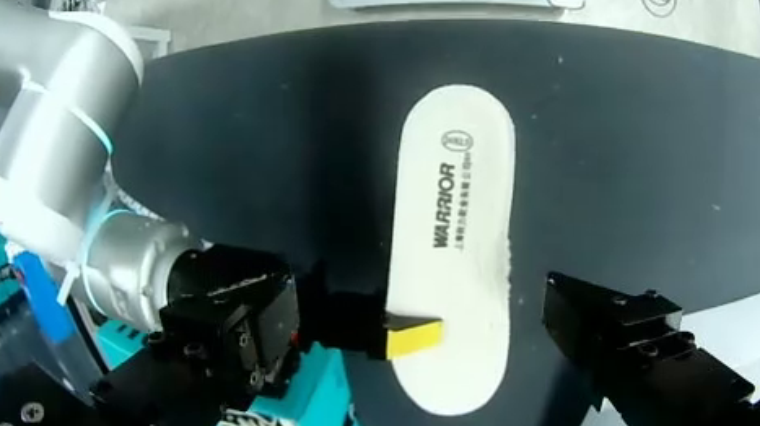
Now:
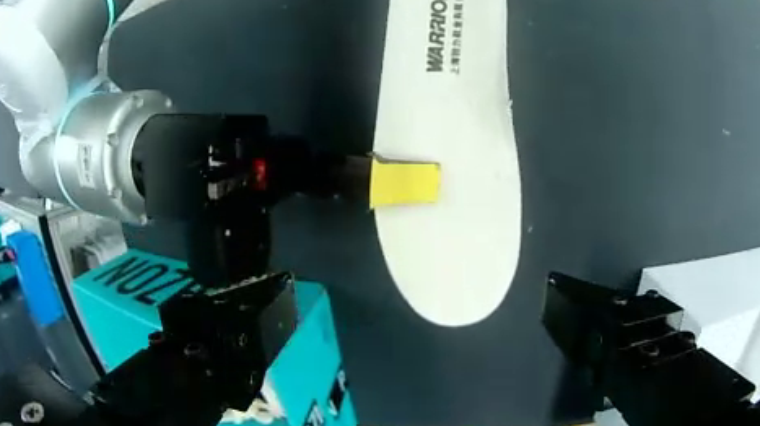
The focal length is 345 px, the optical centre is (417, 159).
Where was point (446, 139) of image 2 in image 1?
[449, 299]
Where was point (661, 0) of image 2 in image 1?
[669, 81]
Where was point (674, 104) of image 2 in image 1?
[668, 186]
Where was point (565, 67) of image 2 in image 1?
[565, 159]
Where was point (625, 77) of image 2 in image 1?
[623, 164]
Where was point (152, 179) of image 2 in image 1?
hidden
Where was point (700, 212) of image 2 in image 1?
[681, 277]
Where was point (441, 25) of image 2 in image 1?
[448, 203]
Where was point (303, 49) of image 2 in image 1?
[307, 133]
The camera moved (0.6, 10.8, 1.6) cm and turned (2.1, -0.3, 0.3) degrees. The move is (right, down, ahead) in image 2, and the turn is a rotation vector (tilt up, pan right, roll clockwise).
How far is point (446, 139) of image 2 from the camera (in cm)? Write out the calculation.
Match in image 1: (449, 299)
Lens distortion: too large to triangulate
Estimated depth ≈ 18.6 cm
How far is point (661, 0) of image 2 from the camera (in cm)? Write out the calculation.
Match in image 1: (669, 81)
Lens distortion: too large to triangulate
Estimated depth ≈ 29.9 cm
